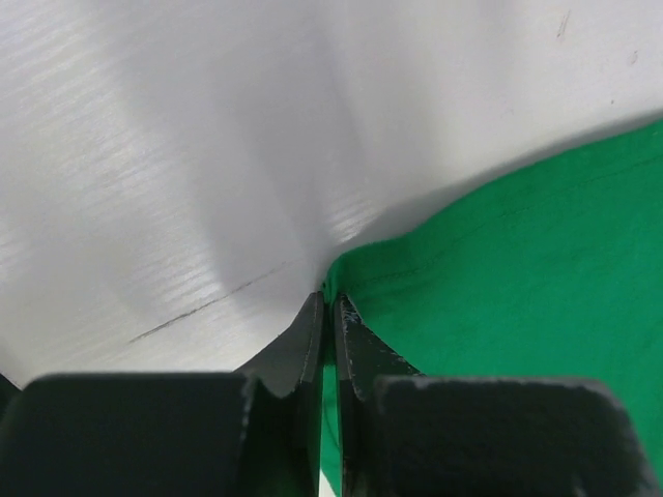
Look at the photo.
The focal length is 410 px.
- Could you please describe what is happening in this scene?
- Two dark gripper fingers reach in from the bottom of the view and meet at the edge of a piece of fabric. The fabric lies over a pale surface that has a few marks on it.
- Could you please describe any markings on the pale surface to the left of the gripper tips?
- There is a thin, dark, slanting line or scuff on it.
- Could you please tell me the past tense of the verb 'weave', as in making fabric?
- Wove
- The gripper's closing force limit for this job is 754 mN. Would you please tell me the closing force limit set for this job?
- The closing force limit is 754 mN.
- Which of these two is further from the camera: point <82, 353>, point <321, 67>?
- point <82, 353>
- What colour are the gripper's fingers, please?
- Black or very dark grey
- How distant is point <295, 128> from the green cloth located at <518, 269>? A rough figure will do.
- approximately 10 cm
